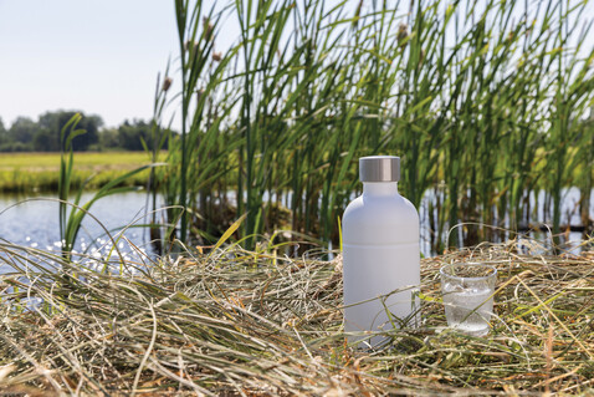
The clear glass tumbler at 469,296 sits 97.9 centimeters from the camera.
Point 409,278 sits 102.4 centimeters from the camera.
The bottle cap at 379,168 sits 99.8 centimeters from the camera.
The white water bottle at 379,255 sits 100.6 centimeters from the camera.
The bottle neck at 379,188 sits 101.1 centimeters from the camera.
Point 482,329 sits 98.8 centimeters from the camera.
